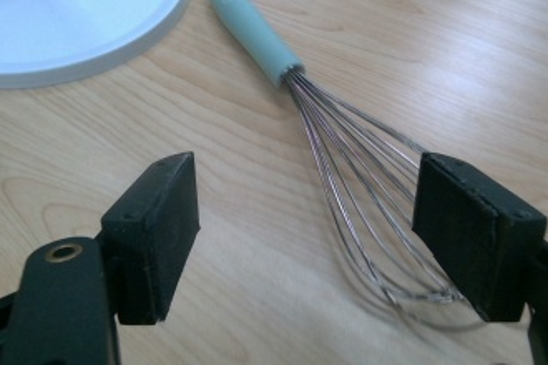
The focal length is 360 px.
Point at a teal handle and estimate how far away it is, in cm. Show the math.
Pixel: (246, 25)
Endpoints: (236, 39), (262, 18)
Apparent size = sqrt((262 - 236)**2 + (39 - 18)**2) = 33 px
Physical size ~ 2.2 cm
Distance from the camera = focal length * physical size / apparent size = 360 * 2.2 / 33 = 24.0 cm
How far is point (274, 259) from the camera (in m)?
0.177
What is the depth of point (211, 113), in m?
0.225
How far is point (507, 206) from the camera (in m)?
0.073
